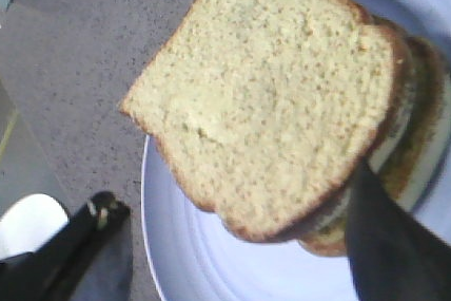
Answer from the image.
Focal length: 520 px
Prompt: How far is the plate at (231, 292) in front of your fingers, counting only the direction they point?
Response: Roughly 4.7 in.

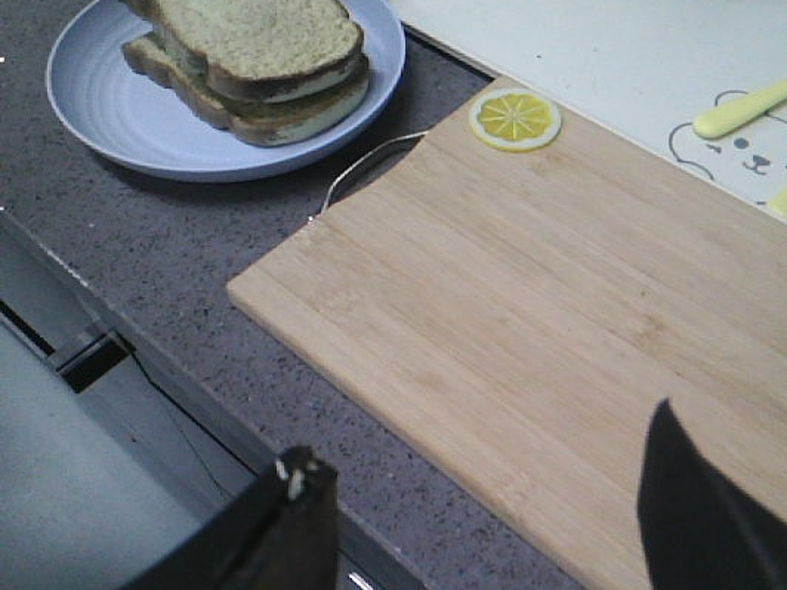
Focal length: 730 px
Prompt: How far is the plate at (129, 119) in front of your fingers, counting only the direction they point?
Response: Roughly 15.1 in.

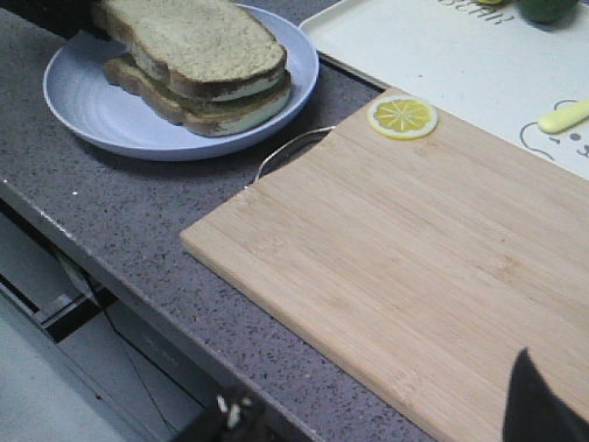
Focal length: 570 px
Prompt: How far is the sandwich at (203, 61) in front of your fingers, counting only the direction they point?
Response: Roughly 14.8 in.

